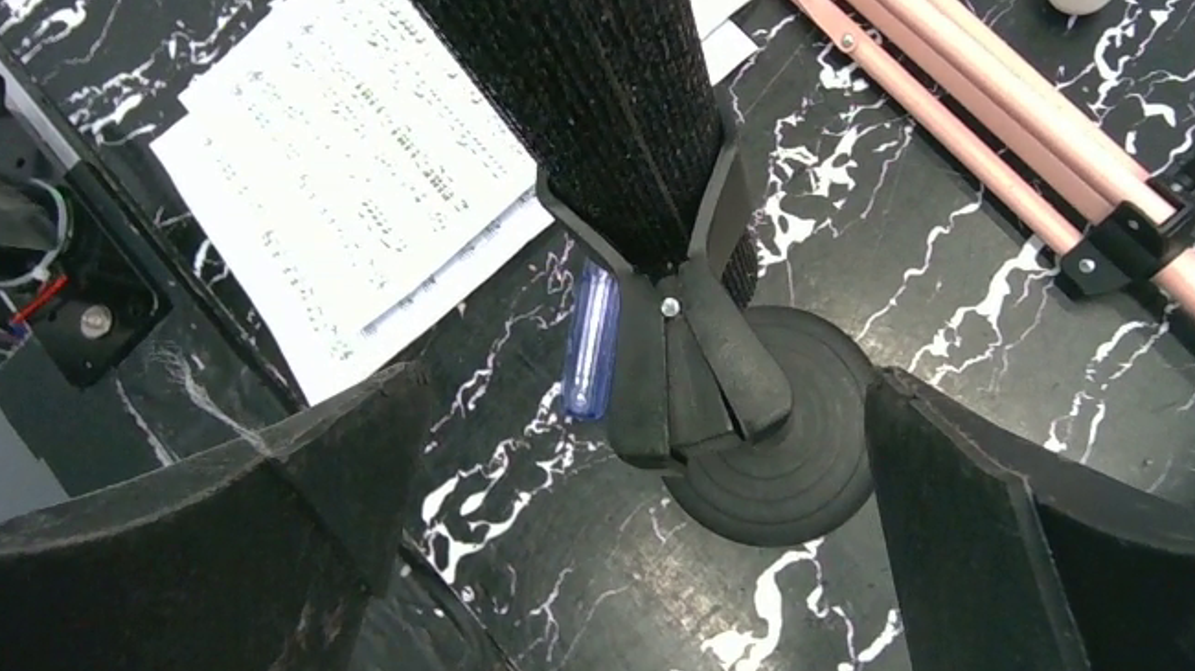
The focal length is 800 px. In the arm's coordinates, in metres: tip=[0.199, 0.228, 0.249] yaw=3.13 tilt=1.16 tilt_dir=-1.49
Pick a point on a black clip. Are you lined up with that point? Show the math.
Black clip: at (1127, 247)
Where the gripper would land if lowered vertically: (653, 389)
Offset right in the picture ≈ 0.157 m
Offset up in the picture ≈ 0.080 m
Picture right, in the arm's axes = (cos(yaw), sin(yaw)) = (cos(3.13), sin(3.13)) = (-1.000, 0.012)
Picture up, in the arm's axes = (-sin(yaw), cos(yaw)) = (-0.012, -1.000)
Move = offset right × picture right + offset up × picture up = 0.157 × (-1.000, 0.012) + 0.080 × (-0.012, -1.000) = (-0.158, -0.078) m
Goal = tip + move = (0.199, 0.228) + (-0.158, -0.078) = (0.041, 0.150) m
Distance to move = √((-0.158)² + (-0.078)²) = 0.176 m
Lined up (within 0.02 m)? 0.176 ≥ 0.02, so no
